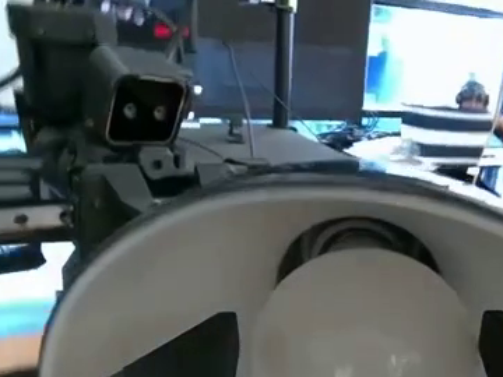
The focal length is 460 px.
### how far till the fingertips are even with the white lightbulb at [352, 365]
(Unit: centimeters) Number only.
0.6

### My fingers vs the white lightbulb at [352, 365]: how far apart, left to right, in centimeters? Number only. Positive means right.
-0.2

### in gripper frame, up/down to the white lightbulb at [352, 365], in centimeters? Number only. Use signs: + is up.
-1.3

